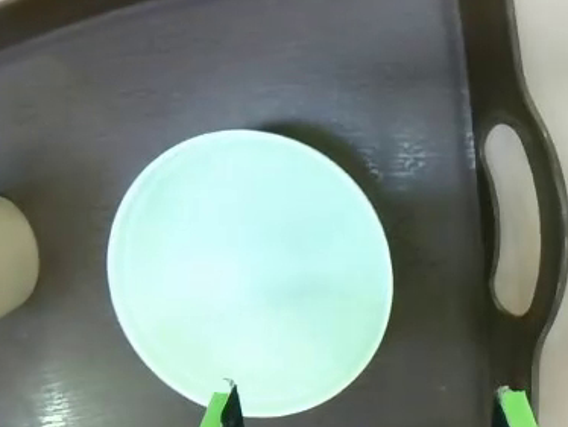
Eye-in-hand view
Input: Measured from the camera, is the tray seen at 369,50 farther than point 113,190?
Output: no
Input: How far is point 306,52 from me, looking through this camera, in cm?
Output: 24.3 cm
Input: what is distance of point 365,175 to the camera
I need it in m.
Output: 0.245 m
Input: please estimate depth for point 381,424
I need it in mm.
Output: 263 mm
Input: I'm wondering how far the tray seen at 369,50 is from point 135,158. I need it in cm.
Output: 12.4 cm
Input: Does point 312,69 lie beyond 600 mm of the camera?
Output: no
